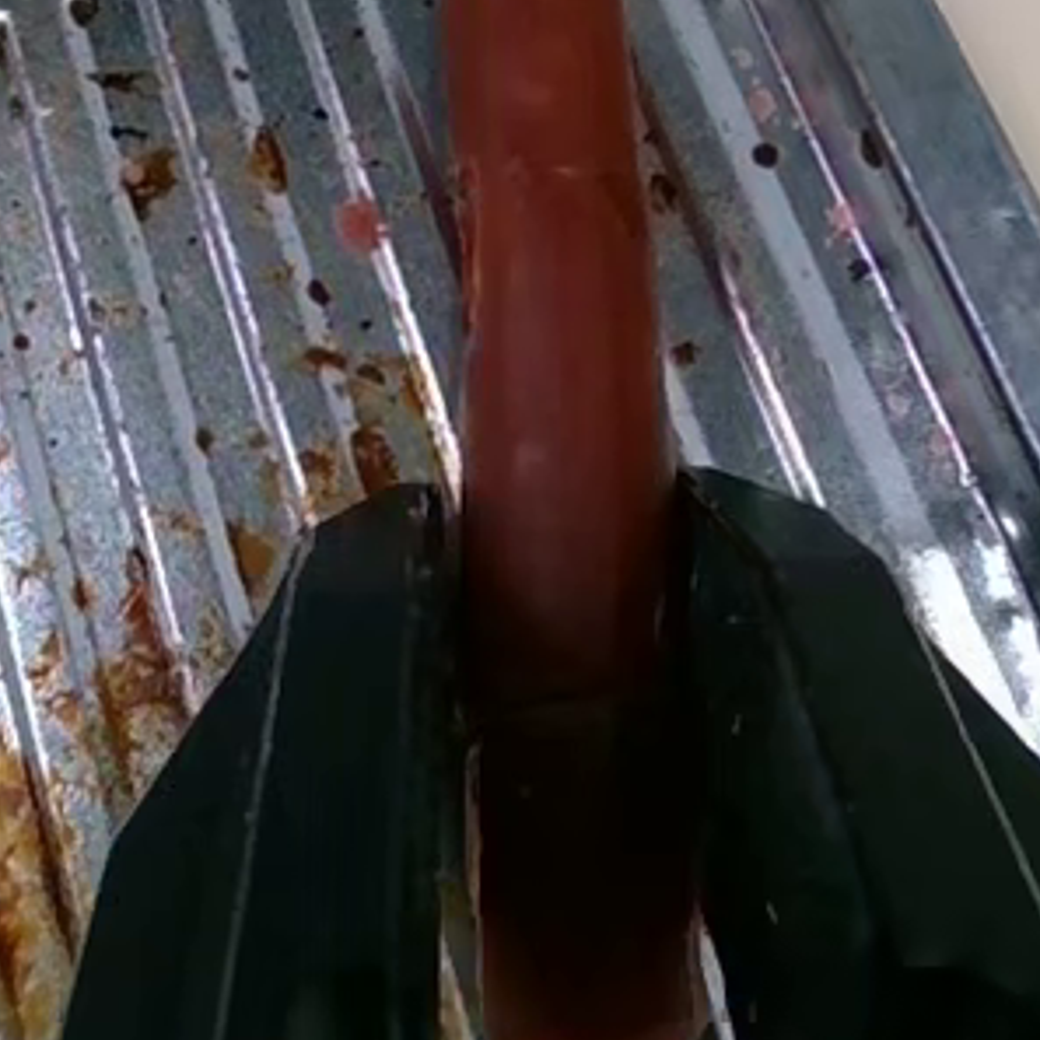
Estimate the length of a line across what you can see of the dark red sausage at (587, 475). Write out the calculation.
True span ≈ 1.4 cm
Edges: (462, 481), (675, 471)
Span in the image = sqrt((675 - 462)^2 + (481 - 471)^2) = 213 px
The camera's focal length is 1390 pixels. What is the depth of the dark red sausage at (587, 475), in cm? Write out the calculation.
Depth = focal length * true span / span in the image = 1390 * 1.4 / 213 = 9.1 cm
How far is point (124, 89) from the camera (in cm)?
12.7
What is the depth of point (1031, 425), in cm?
10.5
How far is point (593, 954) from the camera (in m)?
0.085
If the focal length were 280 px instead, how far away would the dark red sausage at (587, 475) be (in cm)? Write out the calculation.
Depth = focal length * true span / span in the image = 280 * 1.4 / 213 = 1.8 cm
